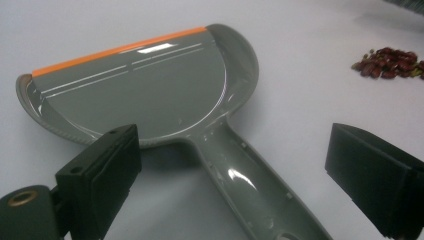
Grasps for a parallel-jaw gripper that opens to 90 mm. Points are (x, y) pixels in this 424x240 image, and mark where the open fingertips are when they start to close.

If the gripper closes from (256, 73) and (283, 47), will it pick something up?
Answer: No

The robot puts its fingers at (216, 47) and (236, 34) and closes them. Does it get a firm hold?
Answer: Yes

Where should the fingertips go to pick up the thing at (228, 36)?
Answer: [[210, 49], [241, 31]]

